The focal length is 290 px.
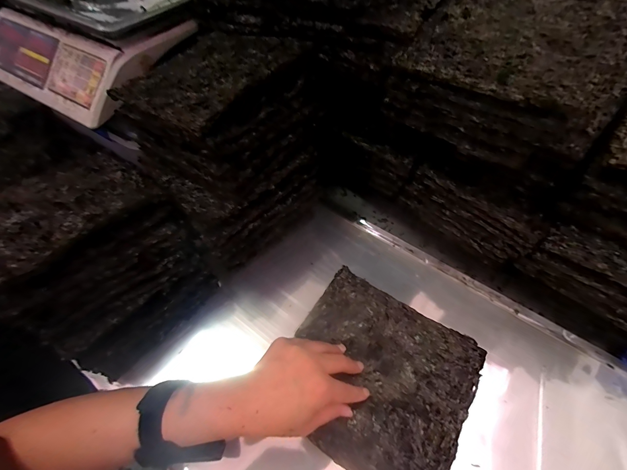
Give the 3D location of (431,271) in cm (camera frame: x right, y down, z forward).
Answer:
(20.5, 6.3, 50.4)

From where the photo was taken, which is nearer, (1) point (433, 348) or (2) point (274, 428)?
(2) point (274, 428)

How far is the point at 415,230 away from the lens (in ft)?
1.798

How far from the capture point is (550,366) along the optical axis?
1.369ft

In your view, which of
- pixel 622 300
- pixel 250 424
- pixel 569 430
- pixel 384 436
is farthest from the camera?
pixel 569 430

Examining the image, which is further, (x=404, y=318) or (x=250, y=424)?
(x=404, y=318)

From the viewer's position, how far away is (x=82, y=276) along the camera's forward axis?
0.320 metres

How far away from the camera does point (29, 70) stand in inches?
19.37

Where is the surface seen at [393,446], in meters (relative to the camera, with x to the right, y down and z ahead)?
(0.080, 0.211, 0.290)

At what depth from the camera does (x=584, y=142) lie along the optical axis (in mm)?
323

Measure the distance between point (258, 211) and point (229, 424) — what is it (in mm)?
233

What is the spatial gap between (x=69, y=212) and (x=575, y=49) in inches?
21.70

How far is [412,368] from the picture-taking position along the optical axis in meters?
0.334

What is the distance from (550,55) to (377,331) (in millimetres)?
333

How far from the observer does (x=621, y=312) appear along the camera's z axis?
337 mm

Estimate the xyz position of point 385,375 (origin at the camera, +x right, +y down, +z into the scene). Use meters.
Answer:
(0.084, 0.163, 0.336)

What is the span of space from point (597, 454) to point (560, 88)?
444 mm

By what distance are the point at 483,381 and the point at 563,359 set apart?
0.112 meters

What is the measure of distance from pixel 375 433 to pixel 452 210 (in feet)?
1.000

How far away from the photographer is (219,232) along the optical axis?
35.6cm

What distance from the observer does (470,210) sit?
40.7 centimetres

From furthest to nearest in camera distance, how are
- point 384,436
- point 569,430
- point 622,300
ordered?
point 569,430 → point 622,300 → point 384,436
